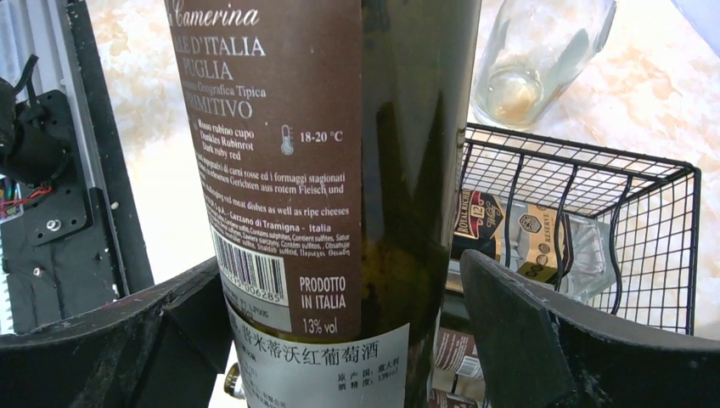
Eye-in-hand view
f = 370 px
Assuming the fingertips can cover 0.2 metres in a straight line, is the wine bottle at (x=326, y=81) close enough for them to reach?
[A] No
[B] Yes
B
Tell me the move, in the camera's own directions (left/right, up/down, forward/back), that brings the brown label at (x=268, y=54) to where the wine bottle at (x=326, y=81) is.
0.010 metres to the right; 0.004 metres down; 0.002 metres forward
